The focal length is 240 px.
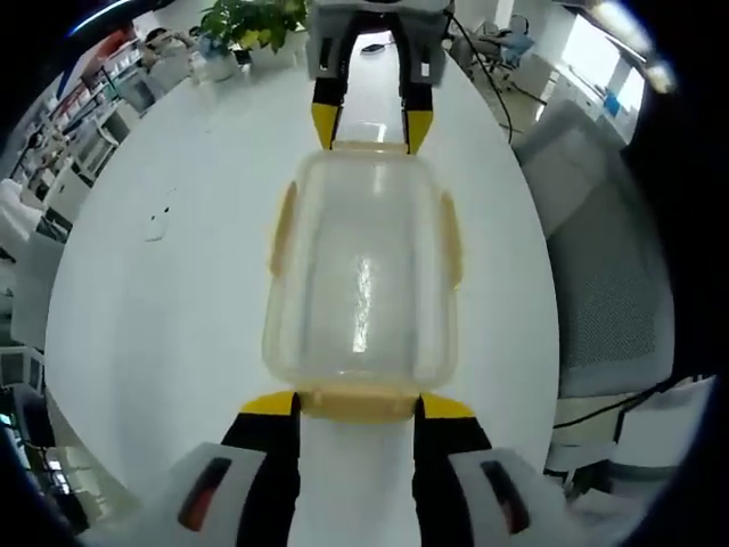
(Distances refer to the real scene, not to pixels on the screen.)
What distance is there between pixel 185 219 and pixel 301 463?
1.172 feet

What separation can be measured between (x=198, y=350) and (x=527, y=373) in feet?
1.252

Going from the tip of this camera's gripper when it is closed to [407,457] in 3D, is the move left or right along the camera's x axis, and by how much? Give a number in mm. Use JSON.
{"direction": "right", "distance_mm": 50}

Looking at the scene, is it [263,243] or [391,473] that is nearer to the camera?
[391,473]

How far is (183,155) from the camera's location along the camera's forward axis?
1.111 feet

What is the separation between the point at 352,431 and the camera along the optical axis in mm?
202

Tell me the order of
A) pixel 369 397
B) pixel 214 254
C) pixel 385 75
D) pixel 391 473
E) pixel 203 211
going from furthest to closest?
pixel 385 75 > pixel 203 211 > pixel 214 254 > pixel 391 473 > pixel 369 397

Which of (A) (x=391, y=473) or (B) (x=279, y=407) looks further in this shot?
(A) (x=391, y=473)

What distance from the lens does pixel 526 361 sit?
0.220 meters

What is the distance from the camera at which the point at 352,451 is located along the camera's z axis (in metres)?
0.195

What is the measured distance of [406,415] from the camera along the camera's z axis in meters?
0.111

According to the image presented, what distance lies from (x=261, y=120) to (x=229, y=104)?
179mm

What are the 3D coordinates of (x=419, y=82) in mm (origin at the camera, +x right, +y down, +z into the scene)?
(42, -143, 124)

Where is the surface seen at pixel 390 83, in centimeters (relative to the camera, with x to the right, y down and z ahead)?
(6.7, -44.8, 40.3)

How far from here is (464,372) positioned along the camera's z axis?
0.220 m

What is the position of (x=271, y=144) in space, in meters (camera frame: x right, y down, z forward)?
(-0.144, -0.225, 0.327)

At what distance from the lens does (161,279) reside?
0.829 feet

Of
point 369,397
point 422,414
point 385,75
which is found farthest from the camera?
point 385,75

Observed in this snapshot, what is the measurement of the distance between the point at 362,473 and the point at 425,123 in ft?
1.042

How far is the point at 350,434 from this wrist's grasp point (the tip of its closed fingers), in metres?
0.124

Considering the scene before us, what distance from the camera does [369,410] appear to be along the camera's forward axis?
0.112 metres

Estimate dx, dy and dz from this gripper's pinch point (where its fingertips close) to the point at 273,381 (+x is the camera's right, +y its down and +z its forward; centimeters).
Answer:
(-8.4, 4.8, 9.3)

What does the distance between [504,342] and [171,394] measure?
0.401 metres

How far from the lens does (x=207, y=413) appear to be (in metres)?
0.202

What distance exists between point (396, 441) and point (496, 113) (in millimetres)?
2968

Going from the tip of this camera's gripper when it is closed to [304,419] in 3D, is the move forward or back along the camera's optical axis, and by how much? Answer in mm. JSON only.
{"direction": "forward", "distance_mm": 81}

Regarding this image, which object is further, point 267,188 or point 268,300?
point 267,188
